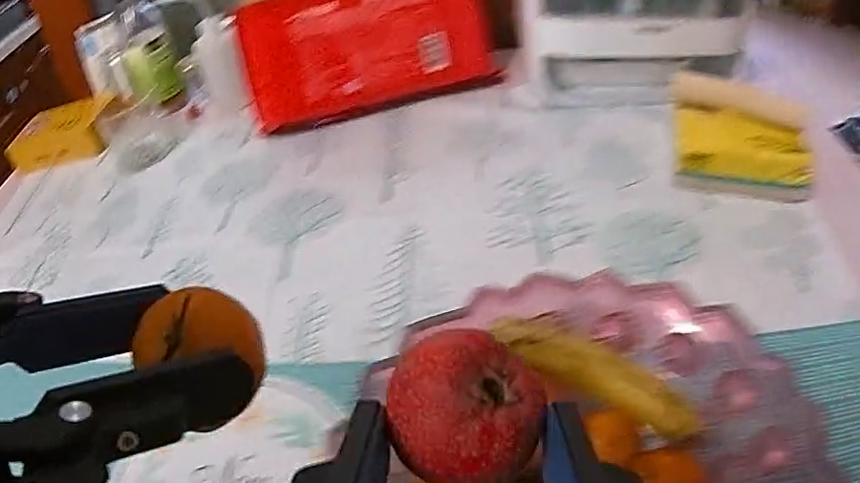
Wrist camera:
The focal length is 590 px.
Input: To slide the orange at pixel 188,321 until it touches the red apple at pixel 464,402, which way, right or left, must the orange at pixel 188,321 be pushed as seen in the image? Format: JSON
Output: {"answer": "right"}
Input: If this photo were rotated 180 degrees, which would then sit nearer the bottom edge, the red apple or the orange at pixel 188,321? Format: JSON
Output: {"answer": "the orange"}
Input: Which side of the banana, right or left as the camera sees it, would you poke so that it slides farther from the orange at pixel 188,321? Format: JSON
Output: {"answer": "left"}
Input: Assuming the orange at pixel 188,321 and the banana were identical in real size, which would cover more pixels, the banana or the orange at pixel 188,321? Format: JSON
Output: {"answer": "the orange"}
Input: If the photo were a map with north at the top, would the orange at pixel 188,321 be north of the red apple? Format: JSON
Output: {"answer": "yes"}
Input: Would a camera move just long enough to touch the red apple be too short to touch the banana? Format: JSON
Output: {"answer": "yes"}
